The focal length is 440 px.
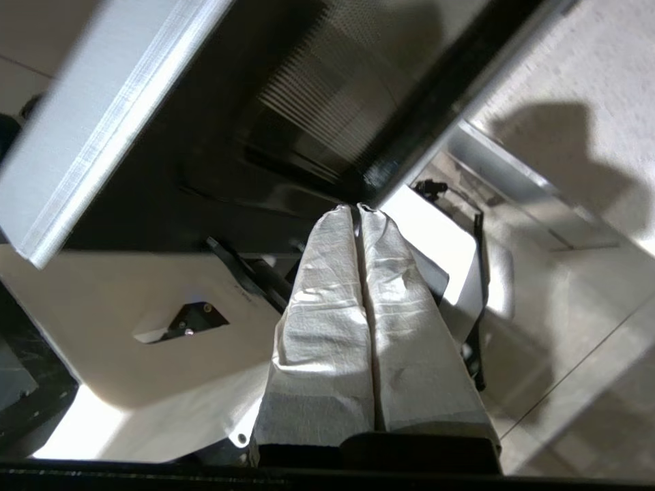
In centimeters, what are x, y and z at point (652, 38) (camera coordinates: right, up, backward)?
(22.7, 14.5, -31.2)

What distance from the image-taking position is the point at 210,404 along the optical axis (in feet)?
1.023

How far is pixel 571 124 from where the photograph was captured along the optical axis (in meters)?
0.329

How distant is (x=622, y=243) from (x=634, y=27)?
15.2 cm

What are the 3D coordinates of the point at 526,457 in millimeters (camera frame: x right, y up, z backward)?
(482, -515, -1075)

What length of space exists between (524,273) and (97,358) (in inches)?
39.71

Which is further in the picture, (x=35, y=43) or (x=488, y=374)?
(x=488, y=374)

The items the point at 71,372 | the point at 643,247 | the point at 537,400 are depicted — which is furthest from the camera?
the point at 537,400

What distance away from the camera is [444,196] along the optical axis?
1.016 m

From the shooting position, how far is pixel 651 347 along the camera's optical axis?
3.137 ft

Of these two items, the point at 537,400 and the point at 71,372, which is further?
the point at 537,400

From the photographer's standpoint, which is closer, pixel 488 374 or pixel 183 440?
pixel 183 440

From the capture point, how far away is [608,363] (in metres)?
0.991

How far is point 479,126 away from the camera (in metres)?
0.352

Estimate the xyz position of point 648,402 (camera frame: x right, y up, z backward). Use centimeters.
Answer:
(69.2, -34.0, -96.3)

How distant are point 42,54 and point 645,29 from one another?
926 millimetres

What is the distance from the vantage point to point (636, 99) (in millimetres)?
316

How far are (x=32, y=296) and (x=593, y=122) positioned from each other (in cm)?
38.7

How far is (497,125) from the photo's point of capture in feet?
1.130

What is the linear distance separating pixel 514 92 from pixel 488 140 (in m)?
0.040

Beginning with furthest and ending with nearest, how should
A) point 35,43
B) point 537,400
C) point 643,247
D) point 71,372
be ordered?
1. point 537,400
2. point 35,43
3. point 643,247
4. point 71,372

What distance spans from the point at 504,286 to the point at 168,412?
0.966 m

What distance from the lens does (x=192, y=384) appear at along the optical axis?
0.884 feet
